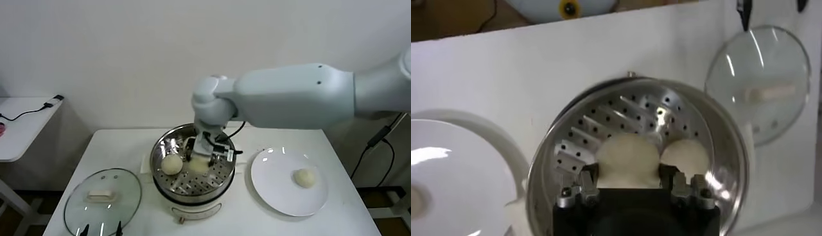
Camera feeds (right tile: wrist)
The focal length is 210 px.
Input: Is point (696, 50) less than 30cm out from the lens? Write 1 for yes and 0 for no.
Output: 0
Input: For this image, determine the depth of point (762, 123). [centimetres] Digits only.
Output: 52.8
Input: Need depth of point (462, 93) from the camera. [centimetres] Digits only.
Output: 40.5
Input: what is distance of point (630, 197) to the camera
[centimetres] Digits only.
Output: 15.4
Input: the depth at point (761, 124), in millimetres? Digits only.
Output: 528
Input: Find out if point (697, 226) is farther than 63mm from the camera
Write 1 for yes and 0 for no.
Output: 1
